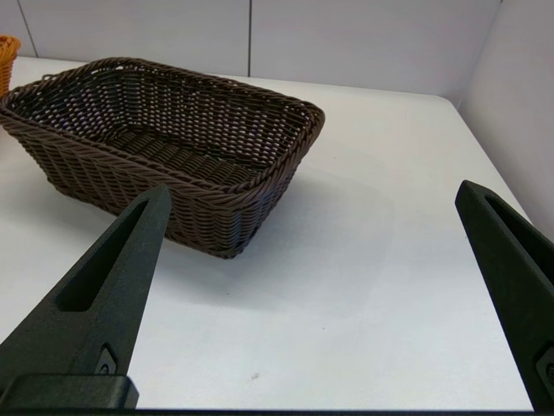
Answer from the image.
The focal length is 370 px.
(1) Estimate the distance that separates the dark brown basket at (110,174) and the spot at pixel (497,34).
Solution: 61.4 cm
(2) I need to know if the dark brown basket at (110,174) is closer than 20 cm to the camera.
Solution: Nope
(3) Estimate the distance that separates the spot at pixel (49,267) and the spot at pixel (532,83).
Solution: 60.7 cm
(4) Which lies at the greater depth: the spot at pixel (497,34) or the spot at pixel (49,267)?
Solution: The spot at pixel (497,34)
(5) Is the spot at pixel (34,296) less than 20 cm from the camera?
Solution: Nope
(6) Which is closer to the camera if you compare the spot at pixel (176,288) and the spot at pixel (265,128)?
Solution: The spot at pixel (176,288)
